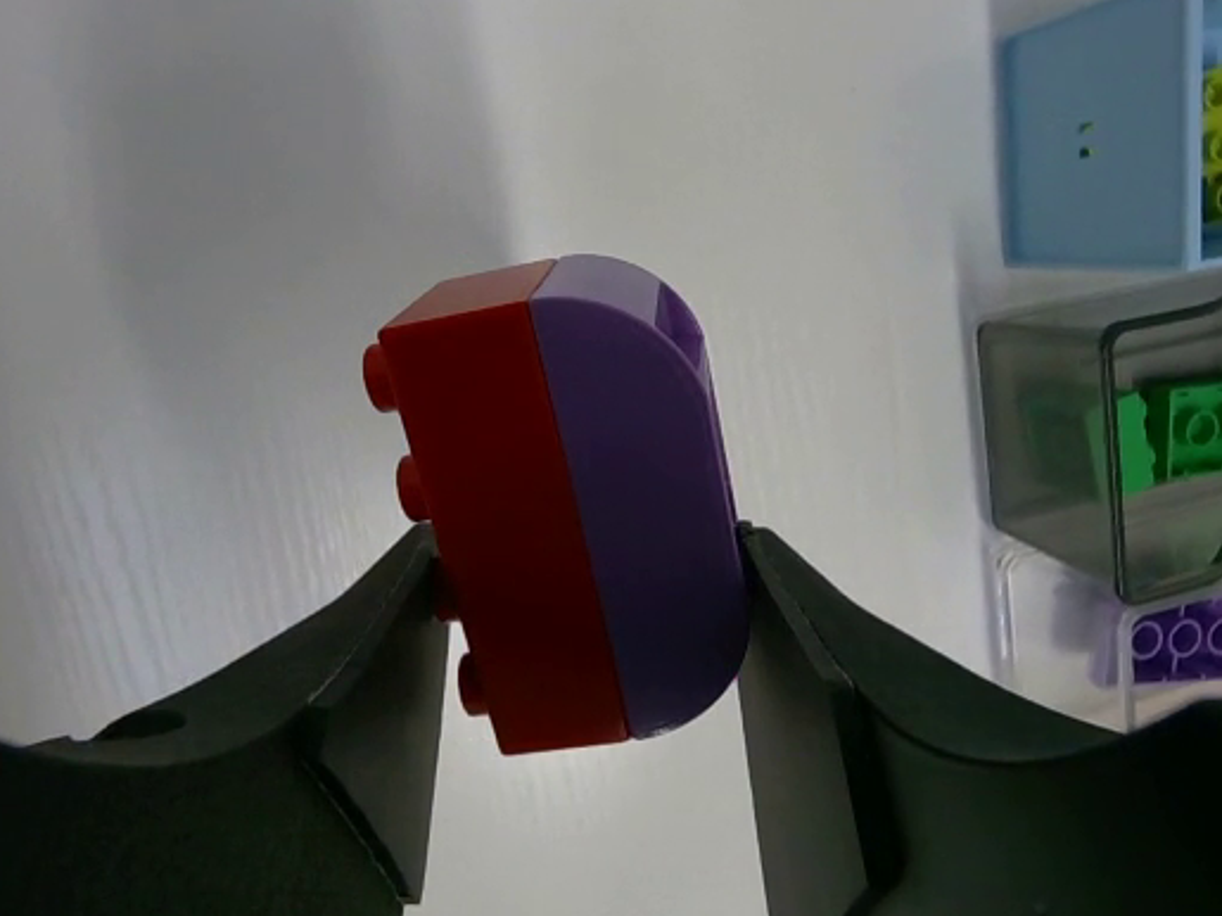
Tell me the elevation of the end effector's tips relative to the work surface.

~5 inches

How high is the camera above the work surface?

~11 inches

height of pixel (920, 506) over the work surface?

~0 inches

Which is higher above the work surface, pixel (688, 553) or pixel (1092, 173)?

Pixel (688, 553)

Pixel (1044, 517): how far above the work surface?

~1 inch

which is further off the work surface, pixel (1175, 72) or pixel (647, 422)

Pixel (647, 422)

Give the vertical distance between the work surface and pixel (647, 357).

~6 inches

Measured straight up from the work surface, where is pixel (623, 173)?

~0 inches

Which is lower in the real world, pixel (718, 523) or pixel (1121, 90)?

Pixel (1121, 90)

